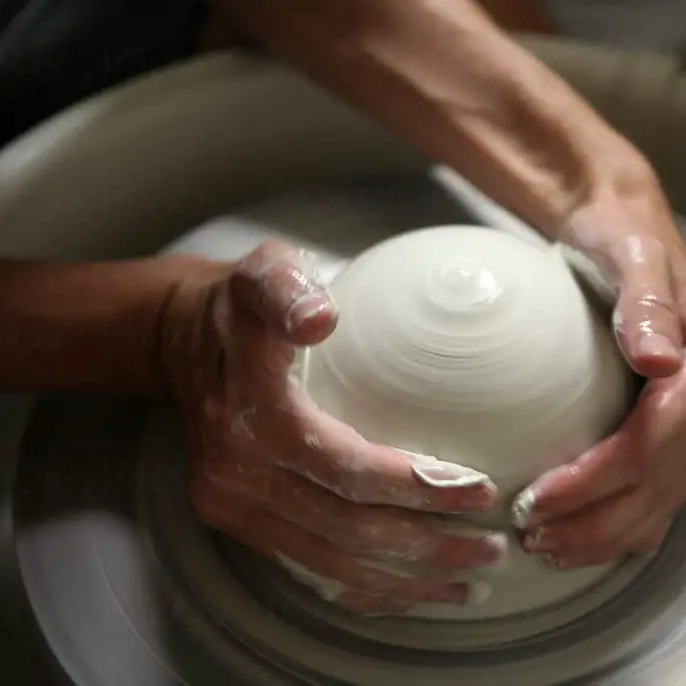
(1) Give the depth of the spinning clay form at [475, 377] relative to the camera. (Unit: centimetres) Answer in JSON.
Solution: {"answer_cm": 65.0}
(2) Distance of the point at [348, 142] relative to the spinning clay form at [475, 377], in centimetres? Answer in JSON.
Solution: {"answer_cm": 31.3}
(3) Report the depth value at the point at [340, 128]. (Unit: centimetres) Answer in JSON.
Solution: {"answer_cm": 91.7}
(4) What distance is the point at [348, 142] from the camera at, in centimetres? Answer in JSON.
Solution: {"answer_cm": 92.4}
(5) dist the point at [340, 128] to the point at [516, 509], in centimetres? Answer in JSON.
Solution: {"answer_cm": 34.6}
